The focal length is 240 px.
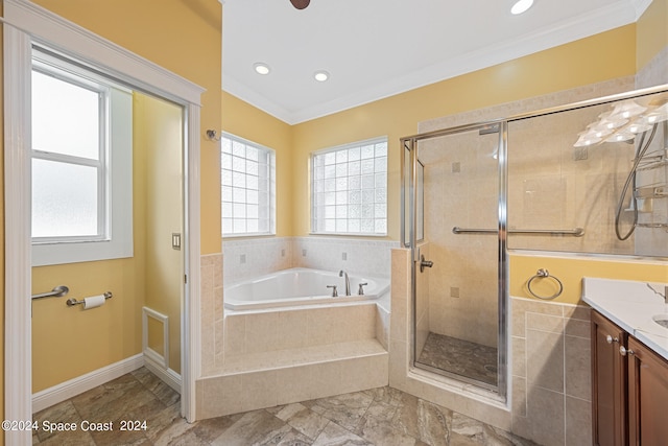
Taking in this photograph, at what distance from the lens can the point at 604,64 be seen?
71.2 inches

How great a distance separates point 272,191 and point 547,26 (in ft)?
10.3

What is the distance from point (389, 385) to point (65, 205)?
9.08 feet

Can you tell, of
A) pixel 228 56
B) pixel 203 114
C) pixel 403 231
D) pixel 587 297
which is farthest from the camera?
pixel 228 56

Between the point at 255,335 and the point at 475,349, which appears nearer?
the point at 255,335

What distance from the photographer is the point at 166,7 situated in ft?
4.59

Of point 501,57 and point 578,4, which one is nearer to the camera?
point 578,4

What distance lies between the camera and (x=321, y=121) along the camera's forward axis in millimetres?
3225

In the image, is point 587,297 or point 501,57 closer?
point 587,297

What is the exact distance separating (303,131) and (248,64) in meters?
1.14

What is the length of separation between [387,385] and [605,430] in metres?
1.15

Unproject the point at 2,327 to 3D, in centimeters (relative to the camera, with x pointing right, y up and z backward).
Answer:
(-122, -38, -87)

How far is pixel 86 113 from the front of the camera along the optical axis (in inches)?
72.7

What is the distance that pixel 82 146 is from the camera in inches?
71.9

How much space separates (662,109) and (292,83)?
2802mm

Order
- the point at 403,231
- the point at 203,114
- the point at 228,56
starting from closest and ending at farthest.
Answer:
the point at 203,114, the point at 403,231, the point at 228,56

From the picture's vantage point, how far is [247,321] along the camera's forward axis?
5.86ft

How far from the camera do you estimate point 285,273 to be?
3.05 m

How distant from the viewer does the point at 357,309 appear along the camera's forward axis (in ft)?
6.49

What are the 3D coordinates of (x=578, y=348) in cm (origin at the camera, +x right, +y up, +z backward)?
(132, -68, -128)

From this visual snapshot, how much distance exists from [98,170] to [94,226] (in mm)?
444

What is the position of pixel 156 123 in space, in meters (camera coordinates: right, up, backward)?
(-1.46, 0.81, -1.95)

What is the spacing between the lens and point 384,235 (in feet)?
9.23
